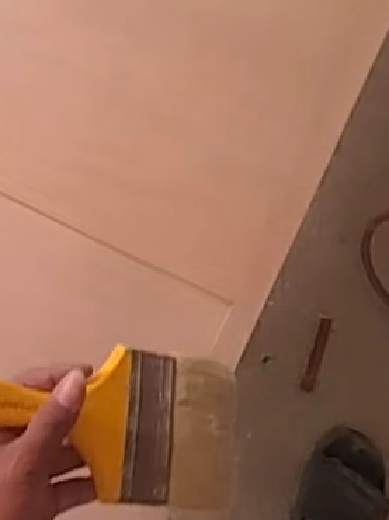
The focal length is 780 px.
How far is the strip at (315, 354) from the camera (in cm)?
118.6
